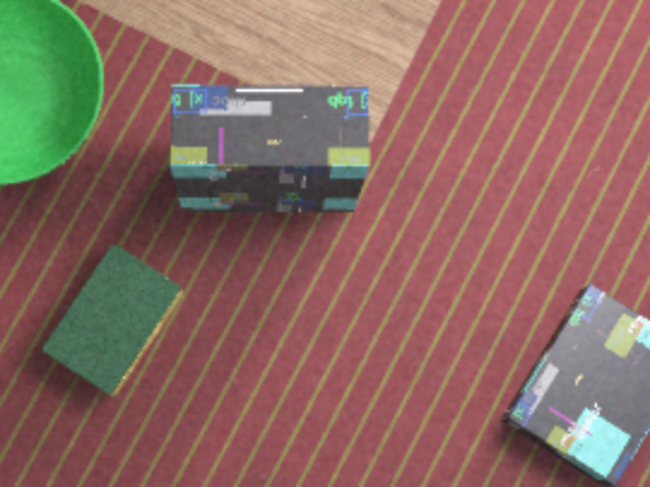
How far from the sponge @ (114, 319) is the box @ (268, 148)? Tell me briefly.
The 3D distance between the box @ (268, 148) and the sponge @ (114, 319) comes to 0.24 m.
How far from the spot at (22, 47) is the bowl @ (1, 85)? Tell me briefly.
The 3D distance between the bowl @ (1, 85) and the spot at (22, 47) comes to 0.04 m.
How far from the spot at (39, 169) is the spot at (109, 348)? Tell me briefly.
The 3D distance between the spot at (109, 348) and the spot at (39, 169) comes to 0.17 m.
